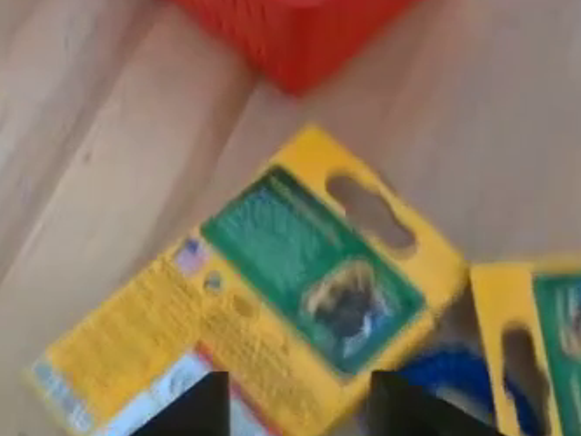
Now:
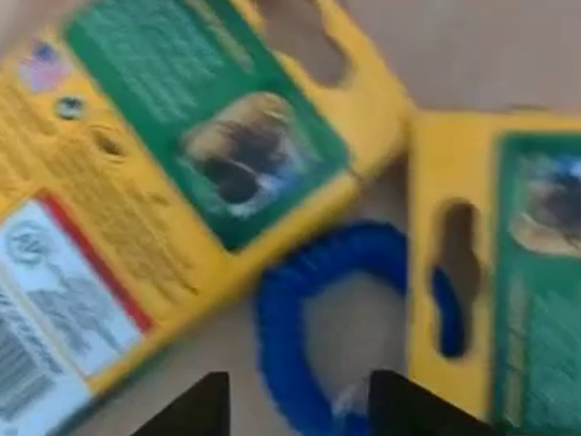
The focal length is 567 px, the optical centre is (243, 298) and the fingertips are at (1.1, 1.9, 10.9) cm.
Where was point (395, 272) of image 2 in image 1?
[475, 384]
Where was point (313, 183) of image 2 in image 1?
[399, 324]
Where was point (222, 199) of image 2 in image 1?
[334, 341]
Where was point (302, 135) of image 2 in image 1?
[387, 288]
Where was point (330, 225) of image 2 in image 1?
[419, 353]
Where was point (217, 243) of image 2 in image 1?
[332, 374]
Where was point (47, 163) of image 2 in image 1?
[198, 325]
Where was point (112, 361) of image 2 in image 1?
out of view
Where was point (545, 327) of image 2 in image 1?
out of view
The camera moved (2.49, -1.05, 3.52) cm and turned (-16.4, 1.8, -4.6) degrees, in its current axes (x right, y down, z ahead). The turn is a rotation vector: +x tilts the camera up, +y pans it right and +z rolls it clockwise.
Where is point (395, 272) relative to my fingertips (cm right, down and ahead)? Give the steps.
In image 1: (475, 384)
Lens distortion: small
Without the rotation = (475, 384) rotated by (16.4, -1.8, 4.6) degrees = (452, 238)
Shift in x = 452 - 395 = 57 px
Pixels from centre = 452 - 243 = 209 px
Depth = (focal length * move right - pixels from centre * move ahead) / shift = (567 * 2.49 - 209 * 3.52) / 57 = (1411.83 - 735.68) / 57 = 676.15 / 57 = 11.9 cm
Right of the camera = (x - centre x) * depth / focal length = (395 - 243) * 11.9 / 567 = 3.2 cm
Down from the camera = (y - centre y) * depth / focal length = (272 - 298) * 11.9 / 567 = -0.5 cm
Offset = (right, down, depth) - fingertips = (3.2, -0.5, 11.9) - (1.1, 1.9, 10.9) = (2.1, -2.4, 1.0) cm
If I closed now, would that point be between the fingertips? no
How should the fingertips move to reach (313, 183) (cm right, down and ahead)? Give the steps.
In image 1: (399, 324)
Lens distortion: small
Without the rotation = (399, 324) rotated by (16.4, -1.8, 4.6) degrees = (388, 172)
Shift in x = 388 - 313 = 75 px
Pixels from centre = 388 - 243 = 145 px
Depth = (focal length * move right - pixels from centre * move ahead) / shift = (567 * 2.49 - 145 * 3.52) / 75 = (1411.83 - 510.4) / 75 = 901.43 / 75 = 12.0 cm
Right of the camera = (x - centre x) * depth / focal length = (313 - 243) * 12.0 / 567 = 1.5 cm
Down from the camera = (y - centre y) * depth / focal length = (183 - 298) * 12.0 / 567 = -2.4 cm
Offset = (right, down, depth) - fingertips = (1.5, -2.4, 12.0) - (1.1, 1.9, 10.9) = (0.4, -4.3, 1.1) cm
If I closed now, would that point be between the fingertips? no
